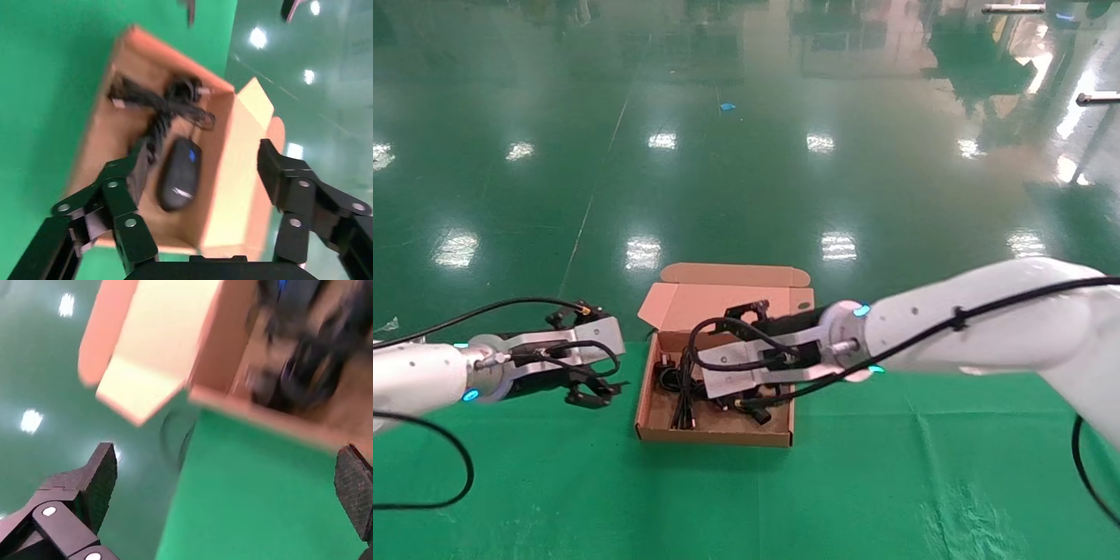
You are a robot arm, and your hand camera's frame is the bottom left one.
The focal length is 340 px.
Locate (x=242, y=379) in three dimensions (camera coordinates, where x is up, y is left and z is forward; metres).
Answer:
(0.032, -0.046, 0.277)

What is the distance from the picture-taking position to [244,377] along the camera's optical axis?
0.908ft

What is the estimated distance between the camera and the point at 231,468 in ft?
0.959

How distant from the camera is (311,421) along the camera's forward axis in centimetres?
25.6

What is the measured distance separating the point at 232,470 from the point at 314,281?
0.530 feet

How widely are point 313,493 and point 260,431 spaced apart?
0.212ft

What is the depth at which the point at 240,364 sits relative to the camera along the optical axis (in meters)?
0.278

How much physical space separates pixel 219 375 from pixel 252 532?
12.9cm

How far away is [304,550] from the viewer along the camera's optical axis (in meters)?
0.248

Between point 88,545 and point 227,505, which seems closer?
point 88,545

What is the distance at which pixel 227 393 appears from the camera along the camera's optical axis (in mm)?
277

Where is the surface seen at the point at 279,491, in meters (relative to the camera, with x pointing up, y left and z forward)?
(-0.056, -0.074, 0.265)

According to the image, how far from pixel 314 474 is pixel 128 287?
289 millimetres

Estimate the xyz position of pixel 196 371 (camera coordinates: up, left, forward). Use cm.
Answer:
(3.4, -0.8, 24.7)

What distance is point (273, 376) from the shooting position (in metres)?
0.259

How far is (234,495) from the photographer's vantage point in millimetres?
287

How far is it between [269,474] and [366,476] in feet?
0.487

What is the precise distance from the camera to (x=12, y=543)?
3.92 inches

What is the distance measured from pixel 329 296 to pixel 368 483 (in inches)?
7.31

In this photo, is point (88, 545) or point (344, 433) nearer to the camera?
point (88, 545)
